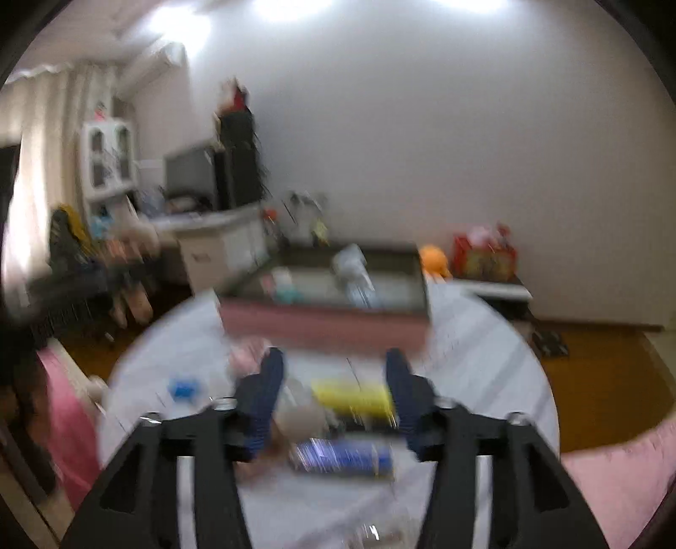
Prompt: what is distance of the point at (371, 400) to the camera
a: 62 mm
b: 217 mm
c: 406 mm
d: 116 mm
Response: b

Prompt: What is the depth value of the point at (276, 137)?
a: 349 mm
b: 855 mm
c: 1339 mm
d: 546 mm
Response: c

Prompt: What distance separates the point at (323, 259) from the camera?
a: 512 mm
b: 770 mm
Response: a

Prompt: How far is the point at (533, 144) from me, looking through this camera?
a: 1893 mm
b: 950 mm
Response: b

